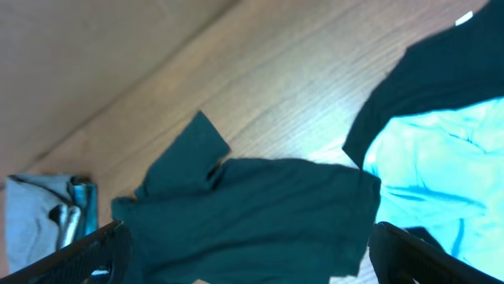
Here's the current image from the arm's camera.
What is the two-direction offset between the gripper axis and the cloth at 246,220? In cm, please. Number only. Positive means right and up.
-0.9, -27.8

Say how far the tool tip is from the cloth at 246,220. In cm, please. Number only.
42.4

